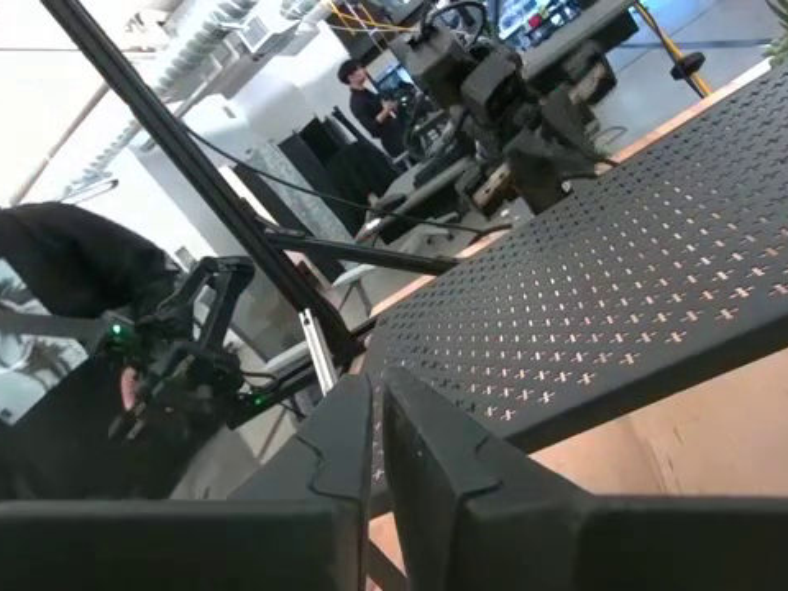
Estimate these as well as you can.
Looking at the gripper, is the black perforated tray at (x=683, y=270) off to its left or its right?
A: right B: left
A: right

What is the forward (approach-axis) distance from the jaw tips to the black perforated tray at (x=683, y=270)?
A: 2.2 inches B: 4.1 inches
B: 4.1 inches

